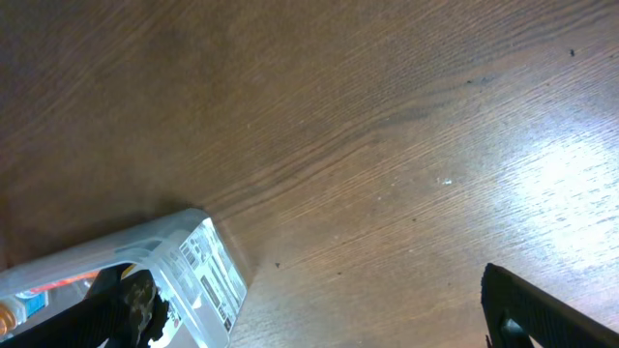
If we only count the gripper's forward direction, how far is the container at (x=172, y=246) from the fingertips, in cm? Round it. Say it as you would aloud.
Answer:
Twelve centimetres.
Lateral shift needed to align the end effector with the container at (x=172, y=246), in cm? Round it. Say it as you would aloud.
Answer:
Ten centimetres to the left.
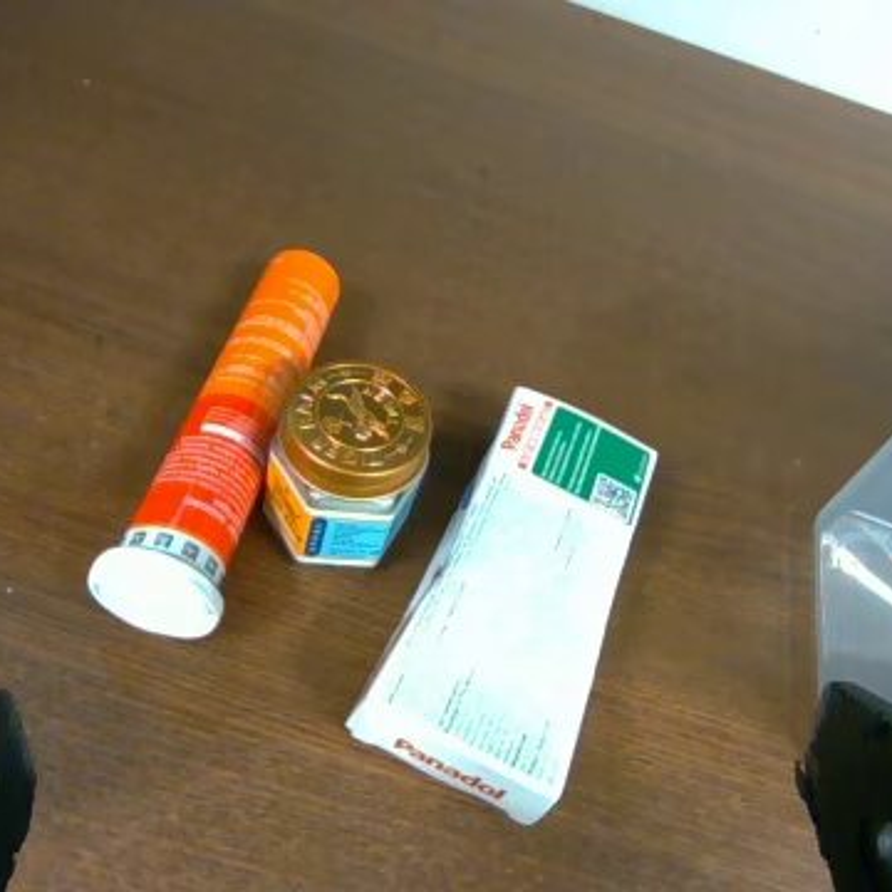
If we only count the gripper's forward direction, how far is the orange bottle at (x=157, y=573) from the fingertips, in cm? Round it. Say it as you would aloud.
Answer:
Nine centimetres.
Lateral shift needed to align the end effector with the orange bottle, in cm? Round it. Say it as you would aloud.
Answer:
Seven centimetres to the left.
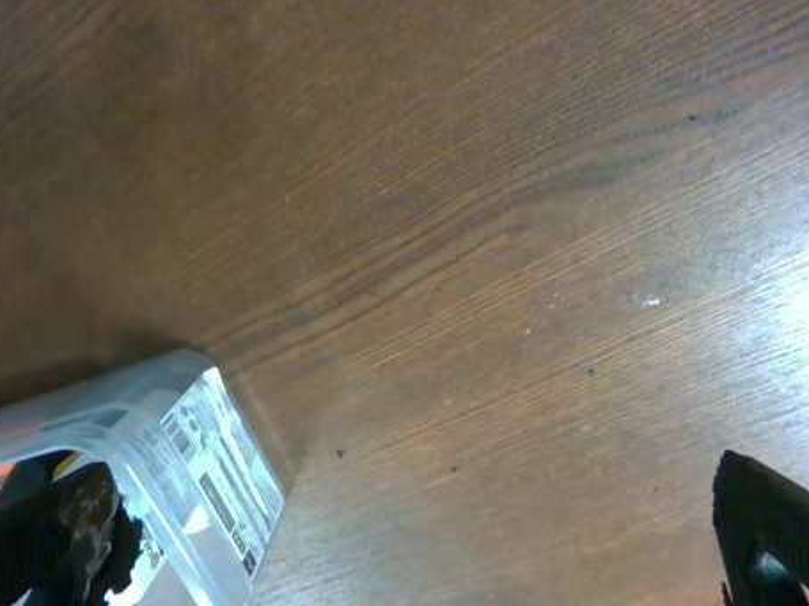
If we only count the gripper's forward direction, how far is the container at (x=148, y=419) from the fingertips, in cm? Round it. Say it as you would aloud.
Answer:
Twelve centimetres.
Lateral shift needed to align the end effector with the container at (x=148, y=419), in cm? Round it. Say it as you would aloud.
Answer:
Ten centimetres to the left.
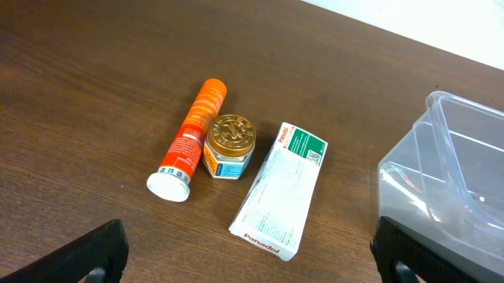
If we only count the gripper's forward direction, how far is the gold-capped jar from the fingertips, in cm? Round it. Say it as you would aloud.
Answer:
Eleven centimetres.
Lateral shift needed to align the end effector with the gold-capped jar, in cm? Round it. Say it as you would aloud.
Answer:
Two centimetres to the left.
